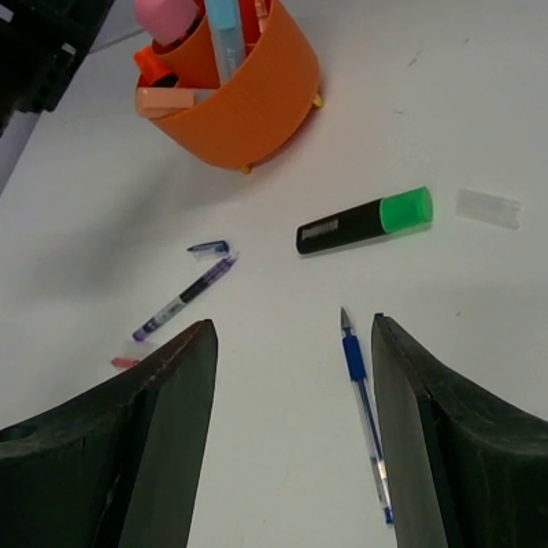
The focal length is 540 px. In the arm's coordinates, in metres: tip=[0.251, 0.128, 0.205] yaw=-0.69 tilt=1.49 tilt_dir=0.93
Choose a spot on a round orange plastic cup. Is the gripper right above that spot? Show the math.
Round orange plastic cup: pixel (262, 99)
Where the gripper would land: (495, 467)
Gap right in the picture ≈ -0.104 m
Gap up in the picture ≈ 0.274 m
Picture right, in the arm's axes = (cos(yaw), sin(yaw)) = (cos(-0.69), sin(-0.69)) = (0.771, -0.637)
Picture up, in the arm's axes = (-sin(yaw), cos(yaw)) = (0.637, 0.771)
Move = gap right * picture right + gap up * picture up = -0.104 * (0.771, -0.637) + 0.274 * (0.637, 0.771) = (0.094, 0.278) m
Goal = tip + move = (0.251, 0.128) + (0.094, 0.278) = (0.345, 0.406) m
Length of the move = sqrt(0.094^2 + 0.278^2) = 0.293 m
Lined up (within 0.02 m)? 0.293 >= 0.02, so no
